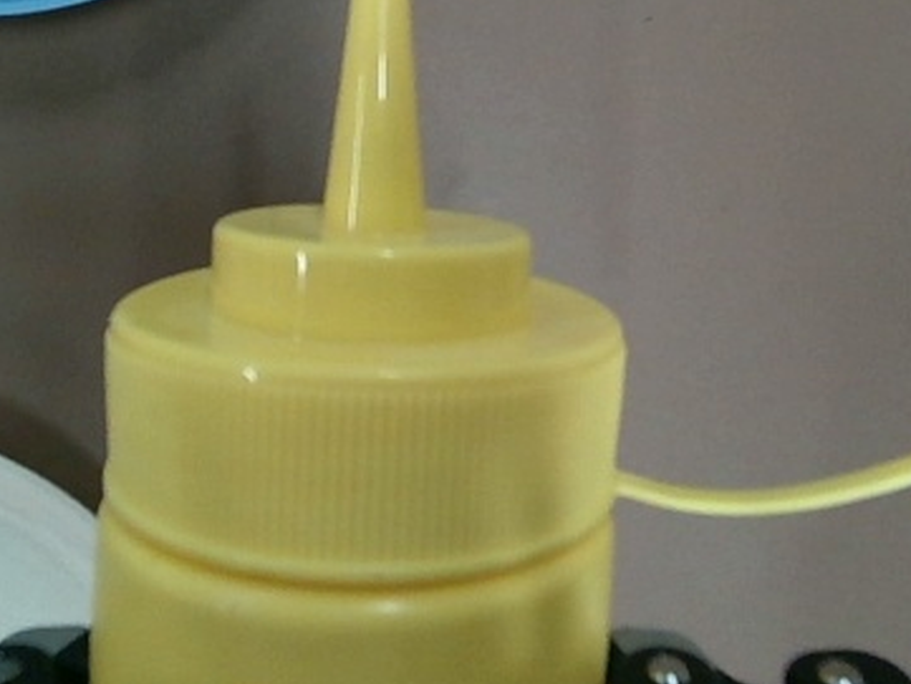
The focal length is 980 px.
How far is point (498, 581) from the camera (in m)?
0.091
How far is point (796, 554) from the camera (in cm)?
30.6
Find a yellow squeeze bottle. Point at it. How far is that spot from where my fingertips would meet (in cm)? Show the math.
Where the fingertips would meet: pixel (376, 577), depth ~ 16.4 cm
Yellow squeeze bottle: pixel (359, 531), depth ~ 8.5 cm
Ahead = object depth - fingertip depth = 8.5 - 16.4 = -7.9 cm
Right of the fingertips ~ 0.4 cm
Down from the fingertips ~ -3.3 cm
Distance = sqrt(ahead**2 + right**2 + down**2) = sqrt((-7.9)**2 + 0.4**2 + (-3.3)**2) = 8.6 cm
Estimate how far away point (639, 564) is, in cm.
29.8
